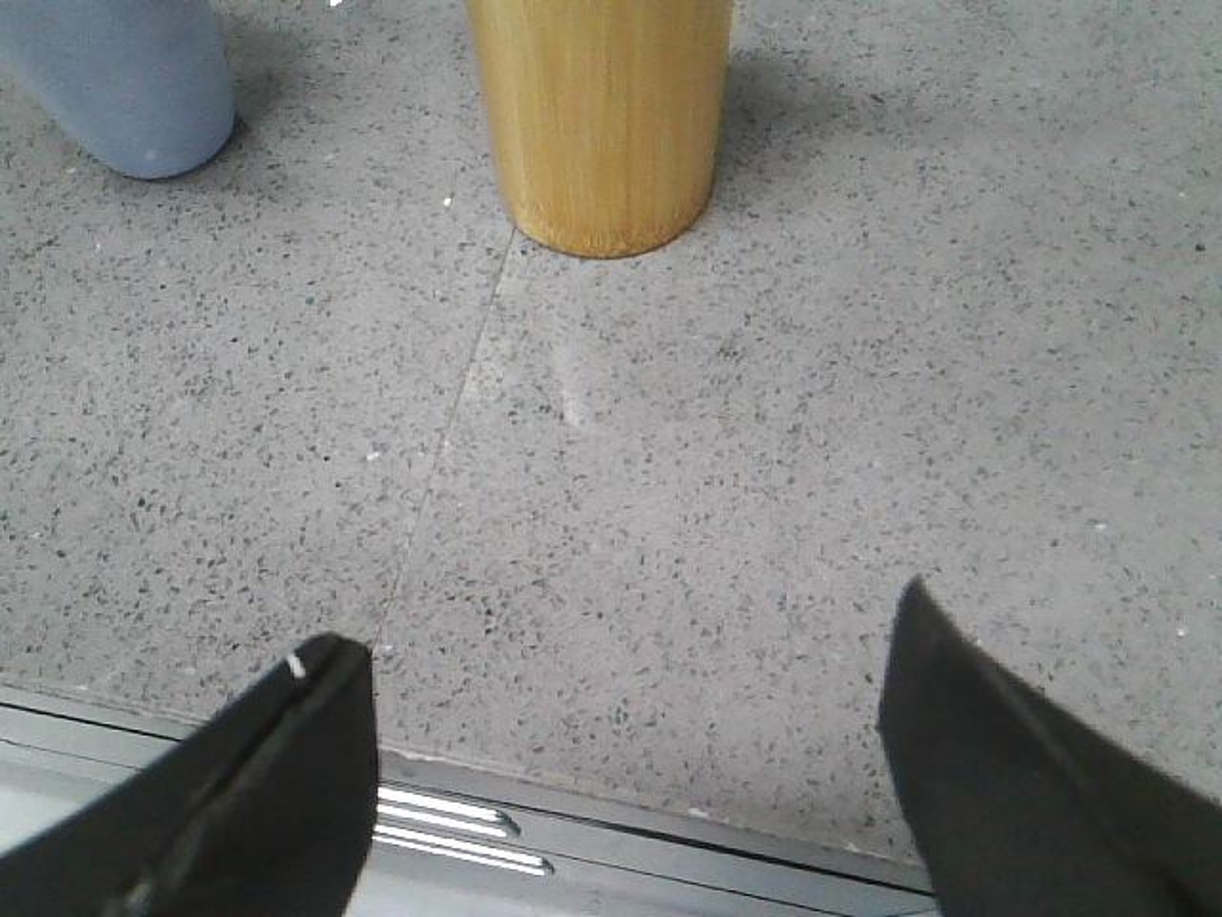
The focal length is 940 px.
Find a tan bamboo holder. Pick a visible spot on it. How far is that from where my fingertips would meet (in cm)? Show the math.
Where the fingertips would meet: at (629, 694), depth ≈ 11.7 cm
Tan bamboo holder: at (600, 86), depth ≈ 27.0 cm
Forward = object depth - fingertip depth = 27.0 - 11.7 = 15.3 cm
Right of the fingertips ≈ -0.4 cm
Down from the fingertips ≈ -13.2 cm
Total distance = sqrt(forward^2 + right^2 + down^2) = sqrt(15.3^2 + (-0.4)^2 + (-13.2)^2) = 20.2 cm
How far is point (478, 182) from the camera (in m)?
0.353
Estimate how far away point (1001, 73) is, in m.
0.373
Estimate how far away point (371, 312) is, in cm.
32.4
